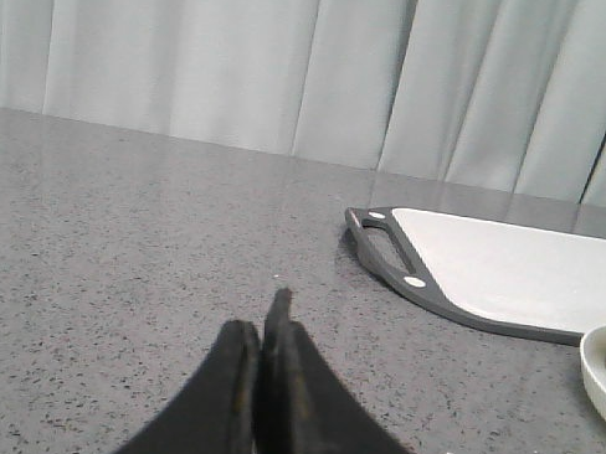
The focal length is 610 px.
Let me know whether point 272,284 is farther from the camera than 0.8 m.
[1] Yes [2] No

[2]

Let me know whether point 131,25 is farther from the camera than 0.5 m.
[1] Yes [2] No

[1]

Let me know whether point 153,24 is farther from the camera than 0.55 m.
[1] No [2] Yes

[2]

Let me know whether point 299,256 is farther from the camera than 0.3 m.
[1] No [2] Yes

[2]

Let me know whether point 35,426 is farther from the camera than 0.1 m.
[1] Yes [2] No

[1]

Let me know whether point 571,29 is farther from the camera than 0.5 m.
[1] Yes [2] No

[1]

